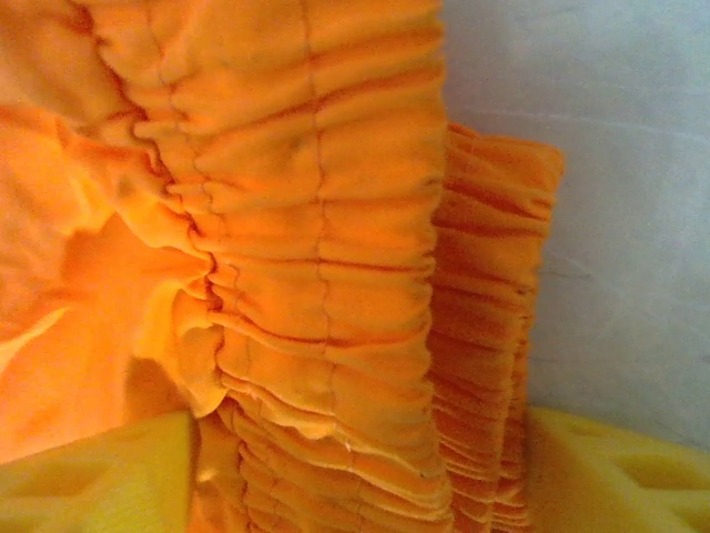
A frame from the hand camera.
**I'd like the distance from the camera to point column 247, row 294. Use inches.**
Looks like 3.0 inches.

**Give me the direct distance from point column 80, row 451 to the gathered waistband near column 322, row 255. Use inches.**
Approximately 2.1 inches.

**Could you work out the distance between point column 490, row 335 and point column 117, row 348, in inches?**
It comes to 3.1 inches.

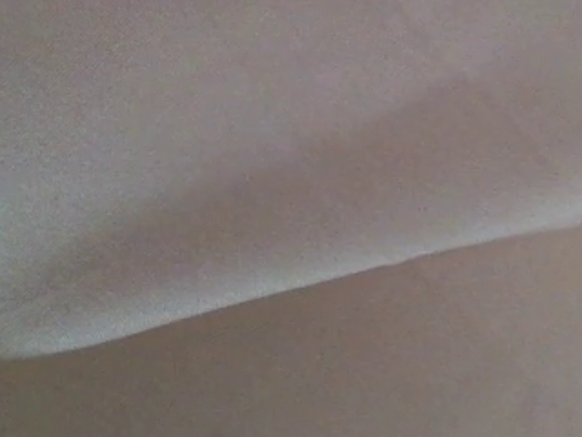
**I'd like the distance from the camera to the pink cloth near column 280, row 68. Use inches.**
Looks like 4.4 inches.

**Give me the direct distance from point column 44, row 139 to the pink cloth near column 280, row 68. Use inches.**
Approximately 1.5 inches.

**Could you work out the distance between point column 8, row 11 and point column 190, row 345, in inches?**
It comes to 2.1 inches.

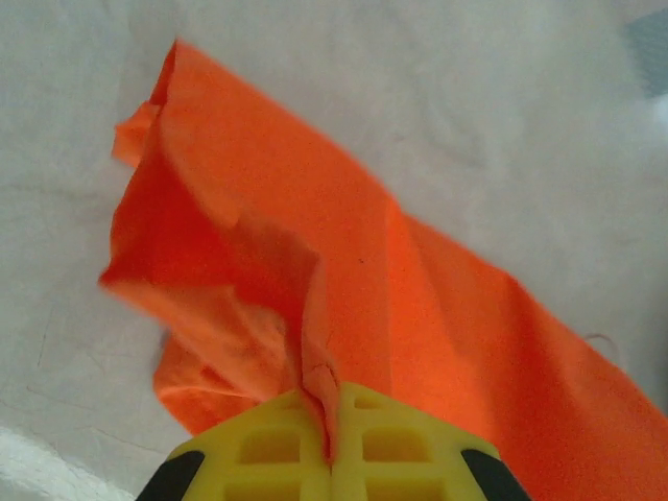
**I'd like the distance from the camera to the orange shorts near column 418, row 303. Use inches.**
Looks like 10.9 inches.

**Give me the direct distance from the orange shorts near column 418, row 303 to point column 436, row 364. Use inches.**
Approximately 1.7 inches.

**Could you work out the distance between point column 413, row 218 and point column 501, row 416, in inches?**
It comes to 5.9 inches.

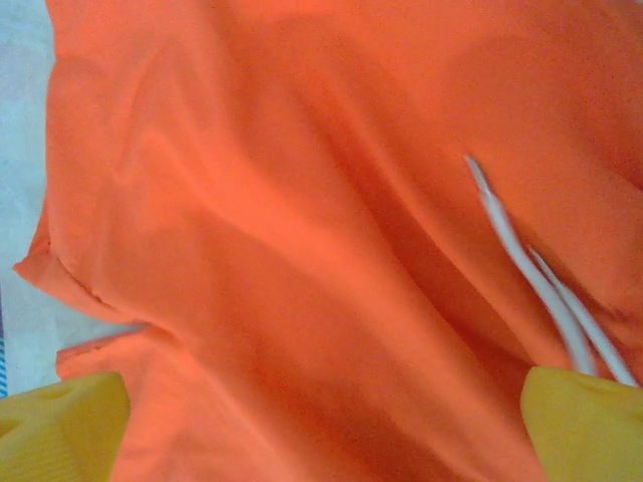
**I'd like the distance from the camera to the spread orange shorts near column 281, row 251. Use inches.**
Looks like 8.7 inches.

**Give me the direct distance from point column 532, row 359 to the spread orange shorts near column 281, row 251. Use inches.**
Approximately 5.2 inches.

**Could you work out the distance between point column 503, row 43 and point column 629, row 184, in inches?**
It comes to 2.9 inches.

